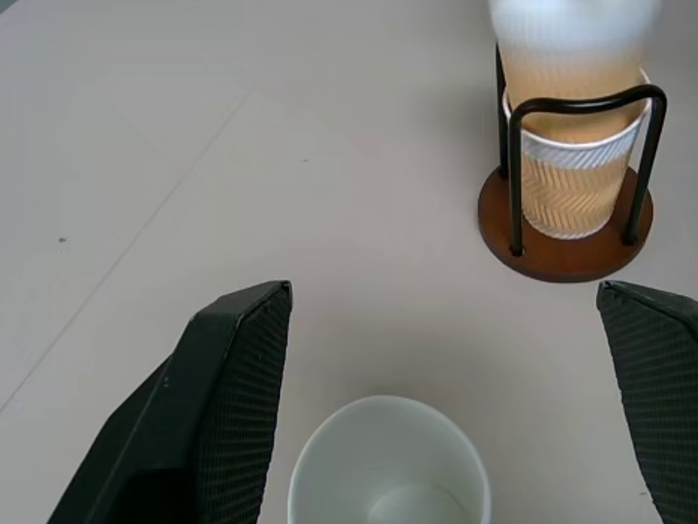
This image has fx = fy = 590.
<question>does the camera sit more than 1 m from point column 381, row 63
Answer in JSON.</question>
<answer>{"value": false}</answer>
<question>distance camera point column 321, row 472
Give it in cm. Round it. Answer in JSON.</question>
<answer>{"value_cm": 23}</answer>
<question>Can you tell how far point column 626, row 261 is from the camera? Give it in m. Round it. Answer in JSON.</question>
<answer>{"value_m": 0.33}</answer>
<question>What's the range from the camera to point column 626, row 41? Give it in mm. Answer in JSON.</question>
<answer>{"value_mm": 251}</answer>
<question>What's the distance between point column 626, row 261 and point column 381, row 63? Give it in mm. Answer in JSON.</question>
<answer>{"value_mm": 259}</answer>
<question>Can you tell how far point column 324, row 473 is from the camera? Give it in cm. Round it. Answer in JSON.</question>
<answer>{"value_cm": 23}</answer>
